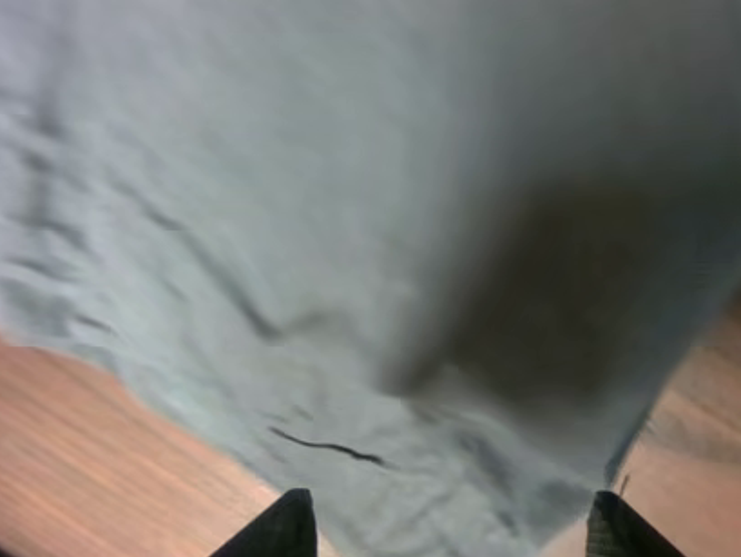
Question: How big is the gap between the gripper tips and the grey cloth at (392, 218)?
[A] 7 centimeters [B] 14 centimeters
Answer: A

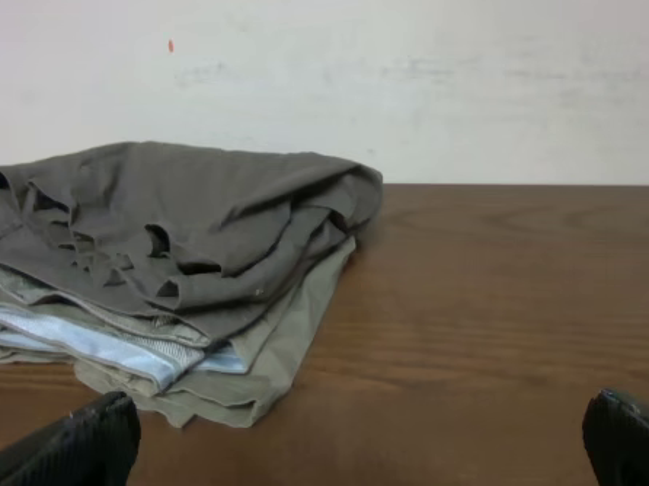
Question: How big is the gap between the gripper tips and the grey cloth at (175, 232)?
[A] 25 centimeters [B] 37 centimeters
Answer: A

